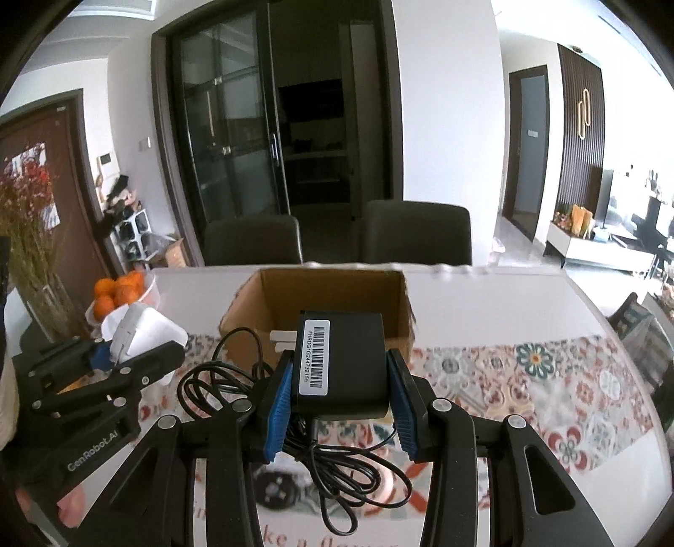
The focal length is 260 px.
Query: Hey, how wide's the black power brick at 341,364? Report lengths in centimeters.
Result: 4.1cm
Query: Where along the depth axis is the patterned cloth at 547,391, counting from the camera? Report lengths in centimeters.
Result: 31.9cm
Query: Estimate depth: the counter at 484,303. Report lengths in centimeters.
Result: 52.9cm
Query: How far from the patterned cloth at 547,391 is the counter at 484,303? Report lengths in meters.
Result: 0.258m
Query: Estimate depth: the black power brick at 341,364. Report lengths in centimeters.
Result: 11.0cm
